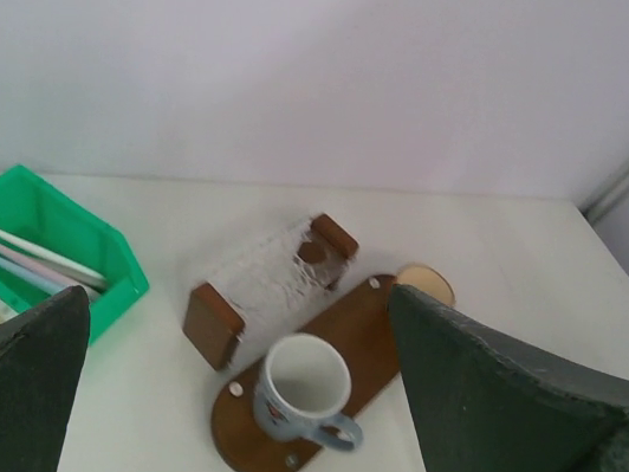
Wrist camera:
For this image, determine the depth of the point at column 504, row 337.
approximately 10.7 cm
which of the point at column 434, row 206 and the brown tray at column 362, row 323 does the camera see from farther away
the point at column 434, row 206
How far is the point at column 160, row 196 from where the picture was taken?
approximately 62.3 cm
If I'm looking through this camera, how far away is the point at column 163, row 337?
approximately 50.1 cm
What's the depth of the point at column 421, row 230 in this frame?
approximately 73.7 cm
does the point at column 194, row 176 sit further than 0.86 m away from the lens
nope
